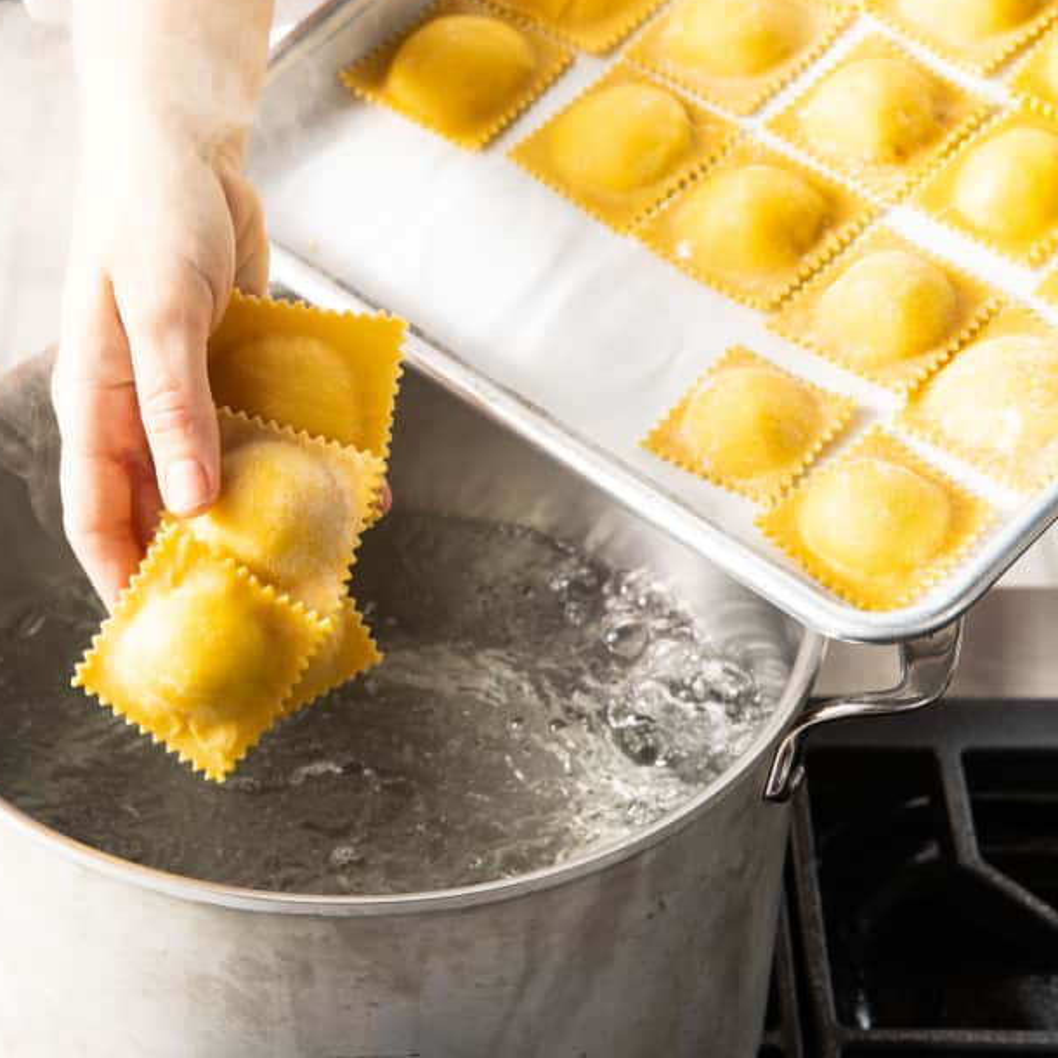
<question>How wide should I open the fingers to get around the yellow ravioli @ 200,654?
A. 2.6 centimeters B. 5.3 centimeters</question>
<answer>B.</answer>
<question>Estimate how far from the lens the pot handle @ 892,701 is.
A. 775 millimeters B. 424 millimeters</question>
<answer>A.</answer>
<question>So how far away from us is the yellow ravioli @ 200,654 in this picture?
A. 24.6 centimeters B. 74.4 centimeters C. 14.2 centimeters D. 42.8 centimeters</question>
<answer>B.</answer>
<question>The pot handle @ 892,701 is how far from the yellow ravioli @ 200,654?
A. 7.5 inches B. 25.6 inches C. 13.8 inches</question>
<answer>A.</answer>
